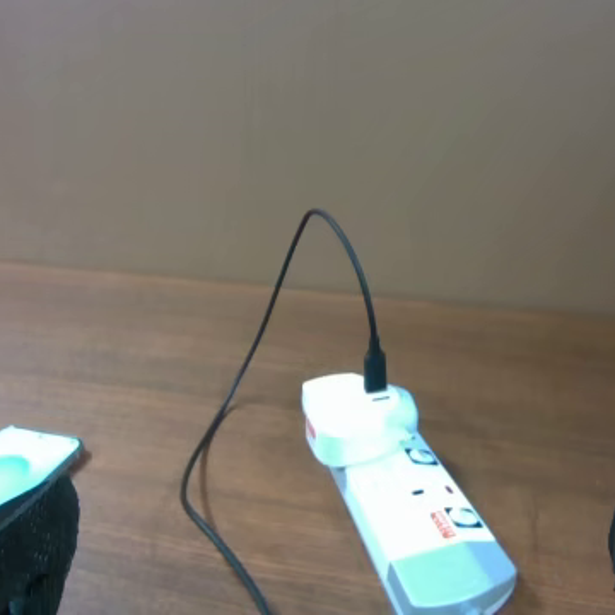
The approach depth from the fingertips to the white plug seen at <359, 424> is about 20.6 cm.
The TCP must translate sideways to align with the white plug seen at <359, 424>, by 0.8 cm to the right.
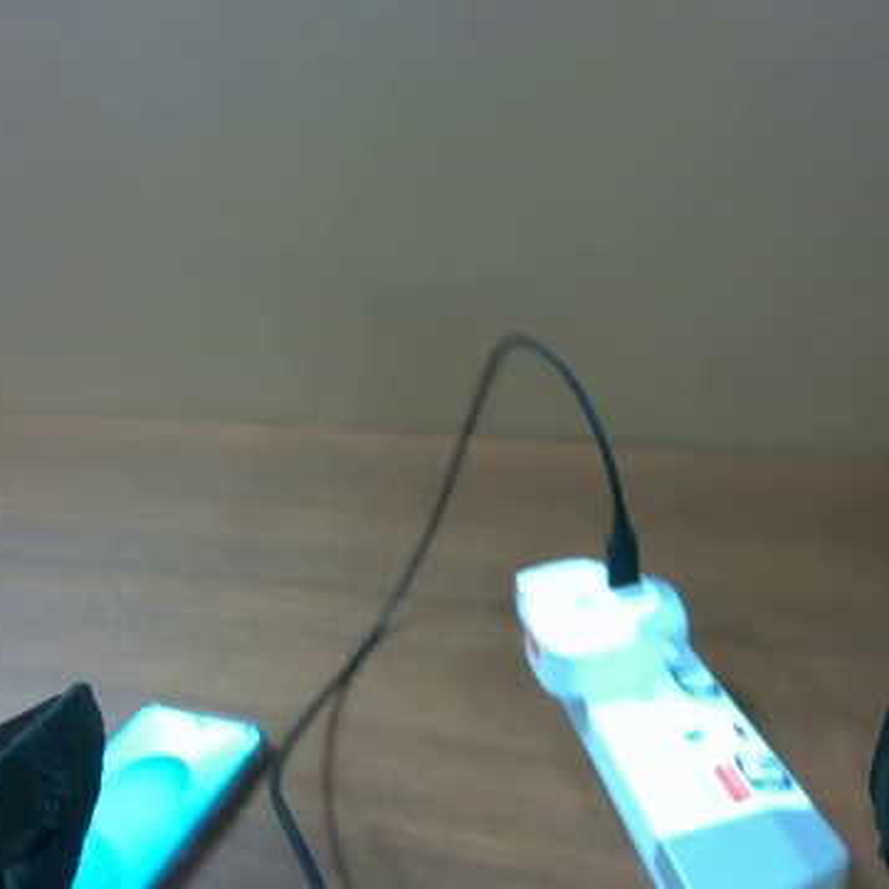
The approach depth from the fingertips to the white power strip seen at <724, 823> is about 13.1 cm.
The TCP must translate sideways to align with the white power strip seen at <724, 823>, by 8.3 cm to the right.
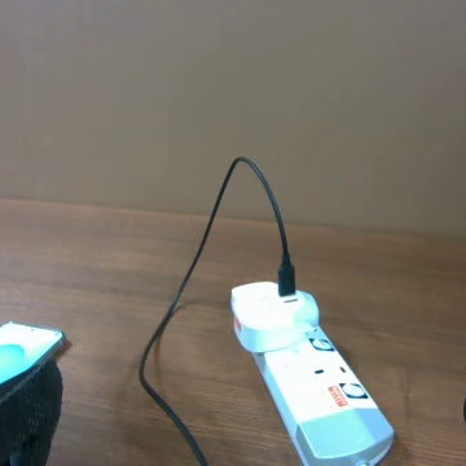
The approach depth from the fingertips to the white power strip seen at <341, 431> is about 12.6 cm.
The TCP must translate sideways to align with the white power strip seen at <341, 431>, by 5.0 cm to the right.
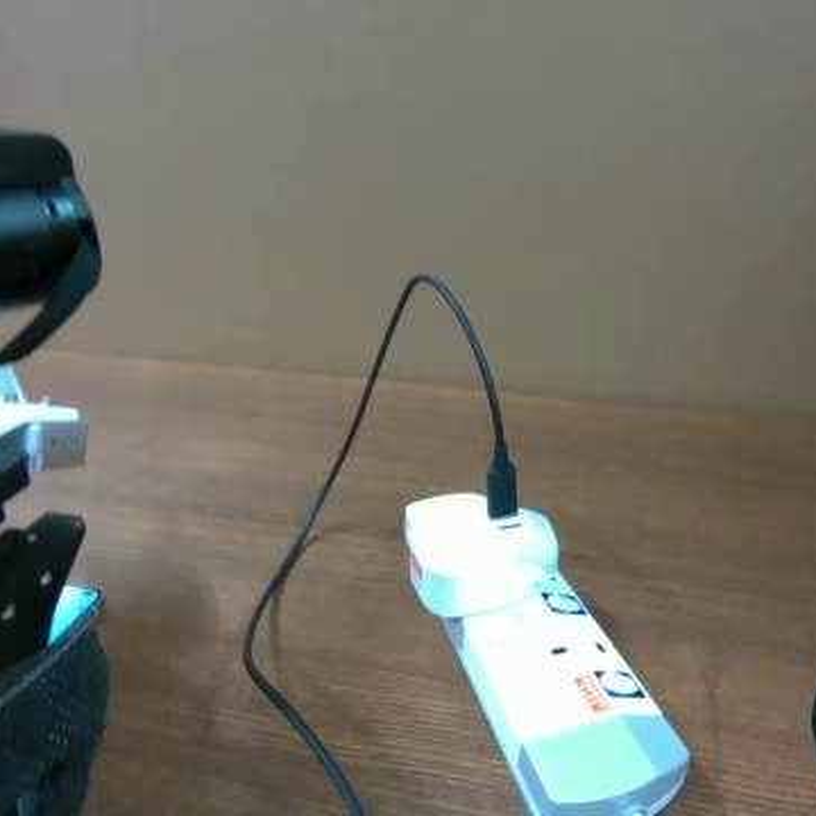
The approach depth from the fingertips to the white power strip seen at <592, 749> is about 12.9 cm.
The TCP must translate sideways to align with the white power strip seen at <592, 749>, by 4.9 cm to the right.
